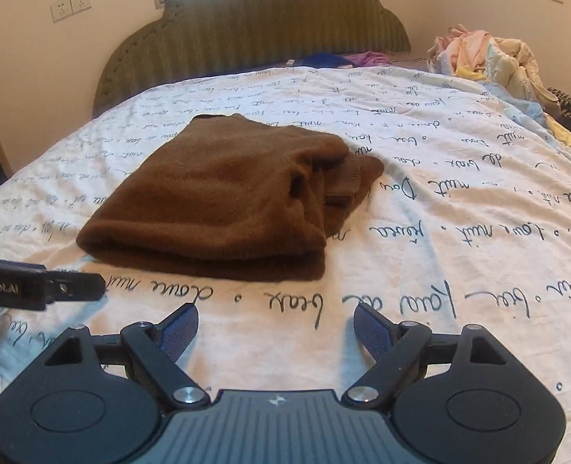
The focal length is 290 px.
What depth would a depth sensor at the camera report for point 101,349?
About 7.3 cm.
what's the gap in depth from point 86,309 to point 365,0
Depth difference is 123.5 cm.
What's the distance to point 451,15 from the camera position?
I'd estimate 142.5 cm.
Depth-wise, point 420,188 or point 388,269: which comes first?
Point 388,269, by the look of it.
Distance of point 200,212 from the lens?
The camera is 23.1 cm from point 200,212.
